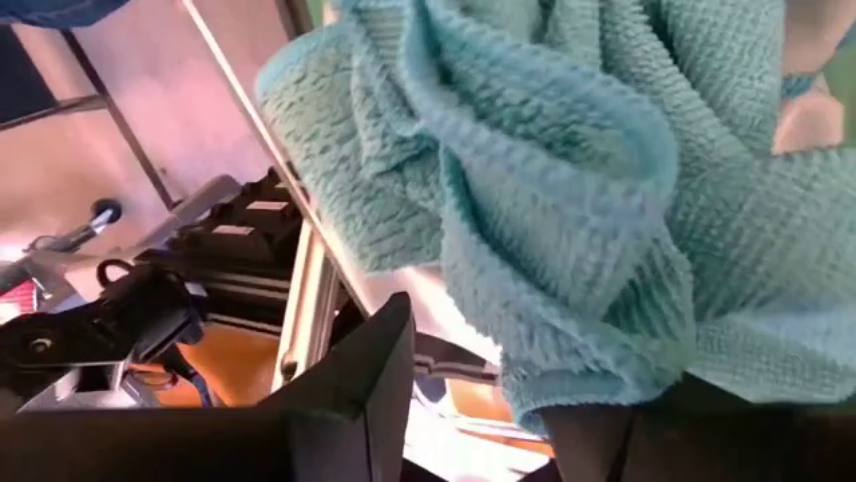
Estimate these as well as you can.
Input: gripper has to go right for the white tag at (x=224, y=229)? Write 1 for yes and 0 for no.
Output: 0
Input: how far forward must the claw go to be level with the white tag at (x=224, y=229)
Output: Still 278 mm.
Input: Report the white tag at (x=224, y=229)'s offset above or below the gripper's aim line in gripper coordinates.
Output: You'd move 74 mm down.
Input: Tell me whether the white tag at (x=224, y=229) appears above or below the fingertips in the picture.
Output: In the picture, the white tag at (x=224, y=229) is above the fingertips.
